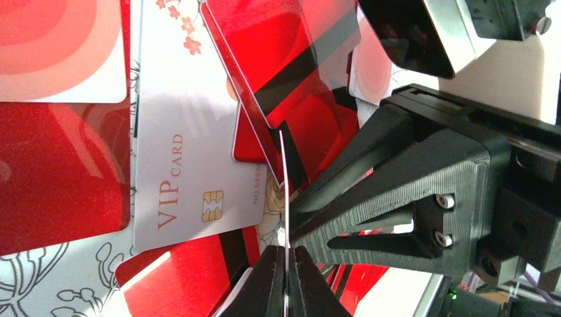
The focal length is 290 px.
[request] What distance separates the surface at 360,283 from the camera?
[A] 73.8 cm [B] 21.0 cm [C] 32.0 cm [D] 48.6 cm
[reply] B
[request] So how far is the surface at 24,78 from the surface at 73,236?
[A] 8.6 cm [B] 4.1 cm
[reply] B
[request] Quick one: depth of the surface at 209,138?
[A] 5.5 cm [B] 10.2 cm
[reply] B
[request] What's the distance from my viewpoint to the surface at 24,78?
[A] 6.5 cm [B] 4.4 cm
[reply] A
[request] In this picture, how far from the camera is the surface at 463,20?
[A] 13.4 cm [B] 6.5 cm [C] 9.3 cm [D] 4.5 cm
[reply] C
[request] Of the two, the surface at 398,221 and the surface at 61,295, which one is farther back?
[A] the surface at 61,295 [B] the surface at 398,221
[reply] B
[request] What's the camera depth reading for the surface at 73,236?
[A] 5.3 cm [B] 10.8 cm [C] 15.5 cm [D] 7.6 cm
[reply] D
